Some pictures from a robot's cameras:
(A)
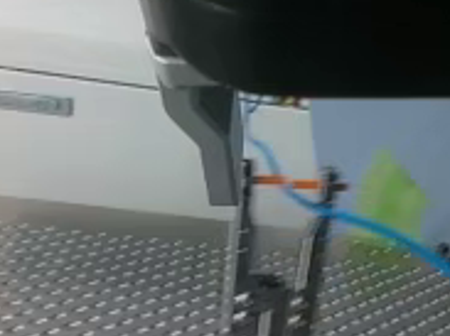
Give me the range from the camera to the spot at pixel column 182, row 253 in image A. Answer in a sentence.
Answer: Judging by eye, the spot at pixel column 182, row 253 in image A is 0.594 m from the camera.
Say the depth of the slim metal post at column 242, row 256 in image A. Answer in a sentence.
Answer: Relative to the camera, the slim metal post at column 242, row 256 in image A sits at a depth of 0.253 m.
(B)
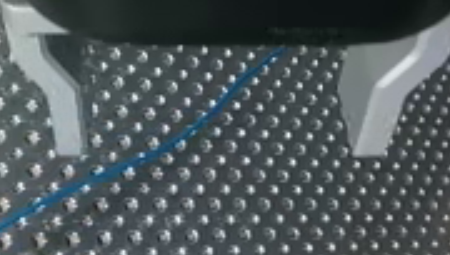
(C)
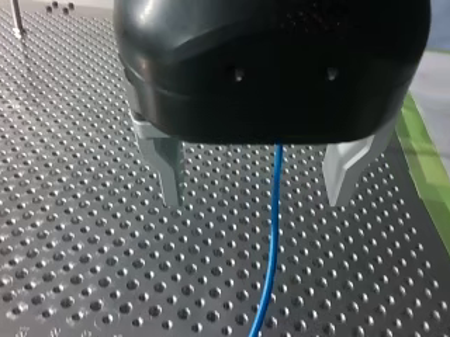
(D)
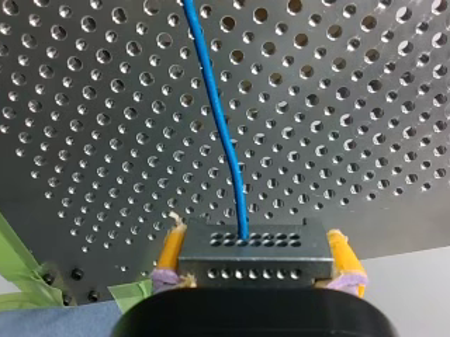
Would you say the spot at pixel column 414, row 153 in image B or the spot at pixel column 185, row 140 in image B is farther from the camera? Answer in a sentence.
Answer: Between the spot at pixel column 414, row 153 in image B and the spot at pixel column 185, row 140 in image B, the greater distance from the camera belongs to the spot at pixel column 414, row 153 in image B.
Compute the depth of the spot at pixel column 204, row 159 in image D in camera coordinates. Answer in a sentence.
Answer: From the lens, the spot at pixel column 204, row 159 in image D is about 0.309 m away.
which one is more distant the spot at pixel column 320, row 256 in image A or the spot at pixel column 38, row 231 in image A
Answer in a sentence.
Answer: Looking at the spot at pixel column 320, row 256 in image A and the spot at pixel column 38, row 231 in image A, the one further back is the spot at pixel column 38, row 231 in image A.
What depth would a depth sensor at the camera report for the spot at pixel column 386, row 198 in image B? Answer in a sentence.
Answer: The photo places the spot at pixel column 386, row 198 in image B at a depth of 0.576 m.
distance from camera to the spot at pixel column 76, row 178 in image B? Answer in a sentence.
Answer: The spot at pixel column 76, row 178 in image B has a depth from the camera of 0.440 m.
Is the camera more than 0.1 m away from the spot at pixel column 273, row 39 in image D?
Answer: Yes.
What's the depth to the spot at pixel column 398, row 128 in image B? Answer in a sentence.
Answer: The spot at pixel column 398, row 128 in image B is at a depth of 0.607 m.
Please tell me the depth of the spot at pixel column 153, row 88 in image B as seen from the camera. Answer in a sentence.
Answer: The depth of the spot at pixel column 153, row 88 in image B is 0.492 m.
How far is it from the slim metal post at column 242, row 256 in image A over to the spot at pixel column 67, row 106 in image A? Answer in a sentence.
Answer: A straight line from the slim metal post at column 242, row 256 in image A to the spot at pixel column 67, row 106 in image A would be 0.903 m long.
